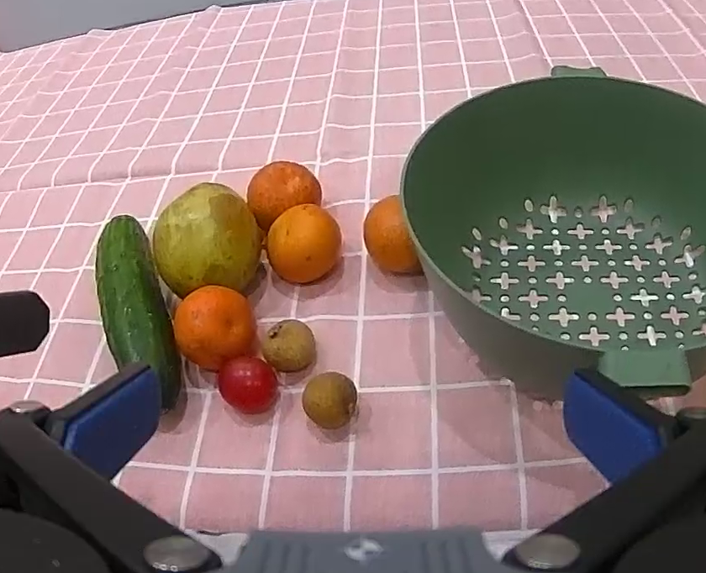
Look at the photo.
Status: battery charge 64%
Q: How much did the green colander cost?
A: I can't tell the colander's price from the photo.
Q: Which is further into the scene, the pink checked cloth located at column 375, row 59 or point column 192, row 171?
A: the pink checked cloth located at column 375, row 59
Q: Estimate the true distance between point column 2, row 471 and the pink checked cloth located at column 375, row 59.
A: 527 mm
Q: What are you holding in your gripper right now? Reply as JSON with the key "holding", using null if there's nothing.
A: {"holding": null}
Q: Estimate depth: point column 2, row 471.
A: 80 mm
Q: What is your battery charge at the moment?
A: My battery charge is 64%.
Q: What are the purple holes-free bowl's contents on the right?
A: It's actually a green bowl with holes, and it looks empty.
